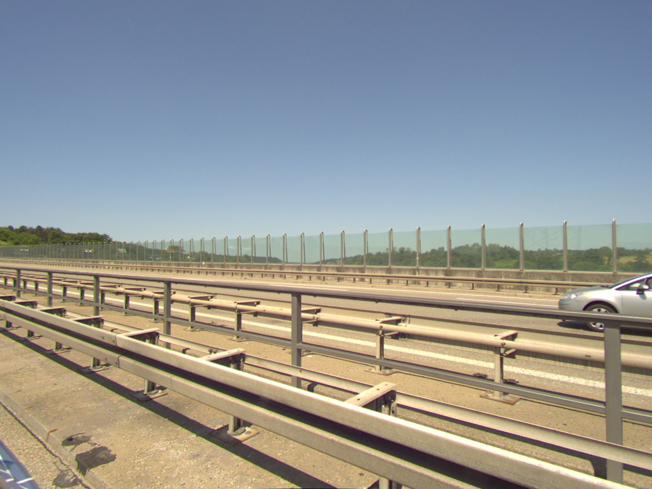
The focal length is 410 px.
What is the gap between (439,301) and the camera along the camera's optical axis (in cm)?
1650

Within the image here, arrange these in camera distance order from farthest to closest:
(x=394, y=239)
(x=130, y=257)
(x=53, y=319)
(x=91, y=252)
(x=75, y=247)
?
(x=75, y=247) > (x=91, y=252) > (x=130, y=257) > (x=394, y=239) > (x=53, y=319)

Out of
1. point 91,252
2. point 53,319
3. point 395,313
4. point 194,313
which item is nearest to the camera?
point 53,319

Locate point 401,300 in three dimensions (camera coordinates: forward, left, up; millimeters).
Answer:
(16319, -3022, -2185)

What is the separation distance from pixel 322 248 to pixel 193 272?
51.0 feet

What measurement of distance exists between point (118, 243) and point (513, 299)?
50.3m

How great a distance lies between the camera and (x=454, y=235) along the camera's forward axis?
79.9ft

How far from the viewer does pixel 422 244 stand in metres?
25.6

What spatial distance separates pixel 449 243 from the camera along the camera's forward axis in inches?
961

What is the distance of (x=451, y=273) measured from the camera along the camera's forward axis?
2405 centimetres

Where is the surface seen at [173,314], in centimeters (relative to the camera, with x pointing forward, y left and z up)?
(1030, 390, -175)

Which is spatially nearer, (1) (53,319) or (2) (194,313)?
(1) (53,319)

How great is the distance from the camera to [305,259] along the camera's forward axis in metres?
31.9

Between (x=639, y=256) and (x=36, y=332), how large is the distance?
885 inches

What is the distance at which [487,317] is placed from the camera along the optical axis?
1146 cm

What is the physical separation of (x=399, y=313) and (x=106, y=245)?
55.4 metres

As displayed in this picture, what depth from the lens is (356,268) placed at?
2847 cm

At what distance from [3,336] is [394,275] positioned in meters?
22.1

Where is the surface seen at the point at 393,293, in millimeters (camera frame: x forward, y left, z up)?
(21177, -3500, -2459)

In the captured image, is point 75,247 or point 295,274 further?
point 75,247

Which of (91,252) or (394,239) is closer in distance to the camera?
(394,239)

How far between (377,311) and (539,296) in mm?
11056

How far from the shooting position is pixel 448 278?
22.9m
